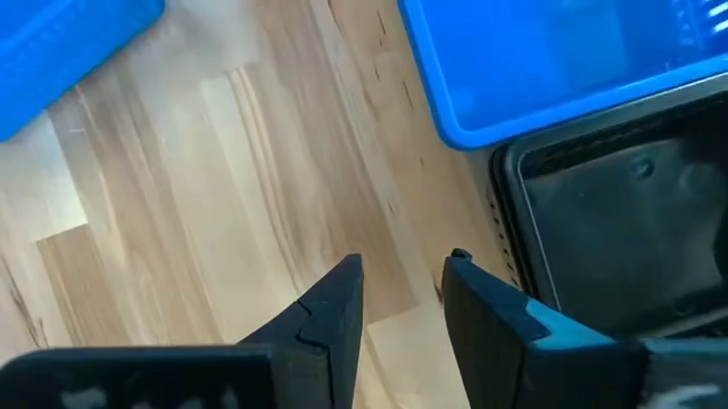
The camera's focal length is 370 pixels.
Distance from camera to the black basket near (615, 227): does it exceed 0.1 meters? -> Yes.
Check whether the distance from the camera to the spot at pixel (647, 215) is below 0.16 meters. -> No.
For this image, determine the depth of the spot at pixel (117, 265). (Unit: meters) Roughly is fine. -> Around 0.22 meters.
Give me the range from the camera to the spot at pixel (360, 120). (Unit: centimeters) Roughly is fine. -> Around 23 centimeters.
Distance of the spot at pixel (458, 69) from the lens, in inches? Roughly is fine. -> Around 9 inches.
